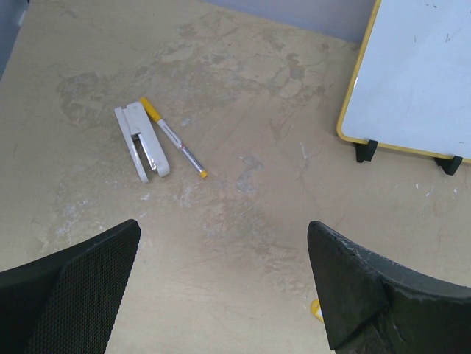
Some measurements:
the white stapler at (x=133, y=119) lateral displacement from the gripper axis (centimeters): left by 12.7
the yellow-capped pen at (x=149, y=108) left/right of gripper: left
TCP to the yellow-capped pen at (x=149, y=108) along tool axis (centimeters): 25.7
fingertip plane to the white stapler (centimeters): 22.6
